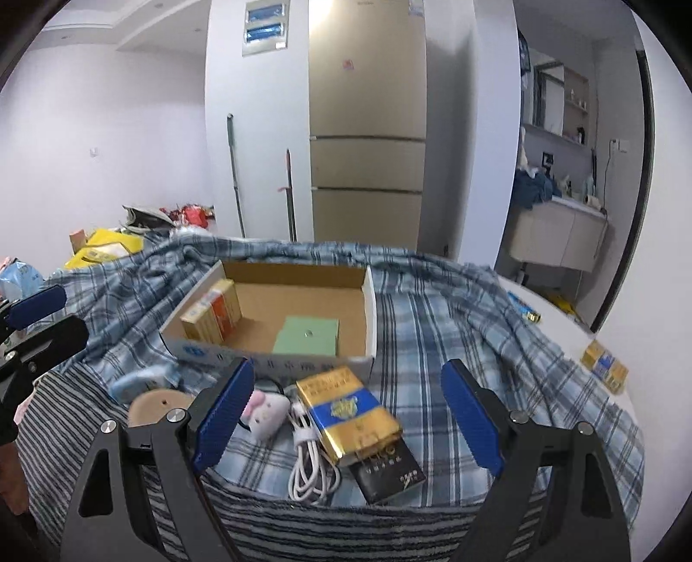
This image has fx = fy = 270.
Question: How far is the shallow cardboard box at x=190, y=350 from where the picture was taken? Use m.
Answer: 0.250 meters

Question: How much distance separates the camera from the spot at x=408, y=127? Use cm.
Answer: 98.3 centimeters

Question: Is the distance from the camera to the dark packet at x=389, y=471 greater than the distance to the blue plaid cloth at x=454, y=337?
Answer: nope

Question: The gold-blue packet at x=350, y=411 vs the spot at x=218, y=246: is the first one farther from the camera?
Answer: nope

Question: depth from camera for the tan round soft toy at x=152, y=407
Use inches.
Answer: 6.9 inches

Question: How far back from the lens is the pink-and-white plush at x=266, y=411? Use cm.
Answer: 19.8 centimeters

